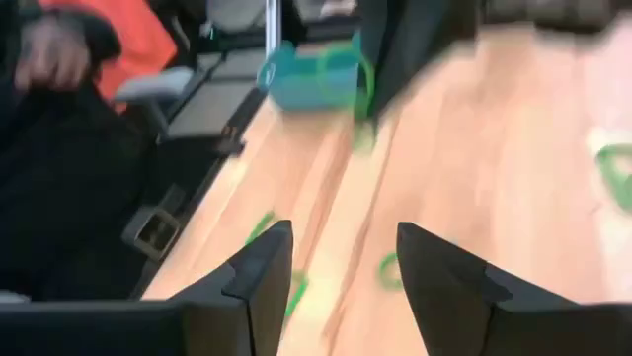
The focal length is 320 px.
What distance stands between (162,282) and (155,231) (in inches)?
2.28

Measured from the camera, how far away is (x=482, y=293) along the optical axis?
6.2cm

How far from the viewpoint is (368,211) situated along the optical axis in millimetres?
337

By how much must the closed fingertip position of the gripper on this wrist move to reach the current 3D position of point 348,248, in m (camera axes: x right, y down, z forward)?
(0.021, 0.050, 0.208)

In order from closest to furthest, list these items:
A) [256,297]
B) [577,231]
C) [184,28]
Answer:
[256,297] < [577,231] < [184,28]

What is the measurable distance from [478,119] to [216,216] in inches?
13.19

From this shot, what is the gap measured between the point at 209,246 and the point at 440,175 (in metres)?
0.272

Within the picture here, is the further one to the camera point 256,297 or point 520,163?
point 520,163

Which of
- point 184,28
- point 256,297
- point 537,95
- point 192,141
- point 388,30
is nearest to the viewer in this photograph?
point 256,297

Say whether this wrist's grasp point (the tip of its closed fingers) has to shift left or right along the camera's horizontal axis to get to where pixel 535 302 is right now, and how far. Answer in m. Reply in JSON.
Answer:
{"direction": "right", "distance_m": 0.030}

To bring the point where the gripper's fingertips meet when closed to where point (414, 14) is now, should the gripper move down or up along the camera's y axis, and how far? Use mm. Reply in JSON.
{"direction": "up", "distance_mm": 100}

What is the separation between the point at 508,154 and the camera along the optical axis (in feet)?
1.072

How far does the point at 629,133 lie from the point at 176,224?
1.606 ft

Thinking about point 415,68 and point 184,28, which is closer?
point 415,68

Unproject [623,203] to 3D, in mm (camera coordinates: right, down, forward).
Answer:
(257, 20, 264)

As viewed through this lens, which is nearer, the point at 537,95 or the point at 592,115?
the point at 592,115

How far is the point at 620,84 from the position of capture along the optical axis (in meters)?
0.338

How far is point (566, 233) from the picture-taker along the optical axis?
0.865ft

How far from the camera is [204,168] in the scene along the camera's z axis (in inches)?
18.40

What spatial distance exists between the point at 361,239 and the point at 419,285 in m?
0.233

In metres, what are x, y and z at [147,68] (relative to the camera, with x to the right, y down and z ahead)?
(-1.051, -0.686, 1.965)

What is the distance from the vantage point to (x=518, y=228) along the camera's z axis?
278 millimetres

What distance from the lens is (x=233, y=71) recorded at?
2347 millimetres

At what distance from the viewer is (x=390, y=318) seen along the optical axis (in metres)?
0.265

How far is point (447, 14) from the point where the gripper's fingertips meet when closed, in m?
0.120

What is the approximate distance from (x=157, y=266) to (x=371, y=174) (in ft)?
0.902

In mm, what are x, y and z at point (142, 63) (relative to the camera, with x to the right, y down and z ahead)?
(-1064, -705, 1933)
